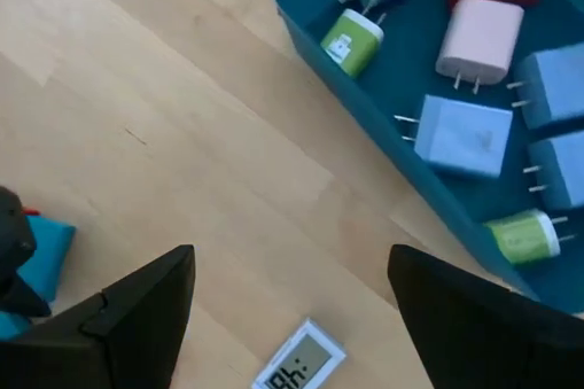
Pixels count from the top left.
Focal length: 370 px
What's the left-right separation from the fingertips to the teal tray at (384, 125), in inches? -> Right 2.4 inches
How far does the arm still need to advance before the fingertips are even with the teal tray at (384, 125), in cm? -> 12.6 centimeters
